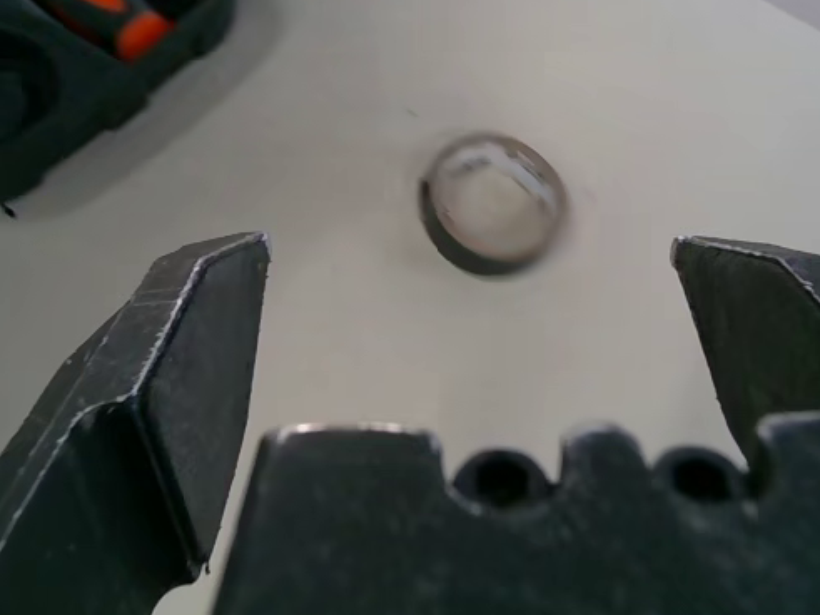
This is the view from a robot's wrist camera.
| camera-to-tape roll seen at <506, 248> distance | 247 mm |
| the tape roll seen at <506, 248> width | 55 mm |
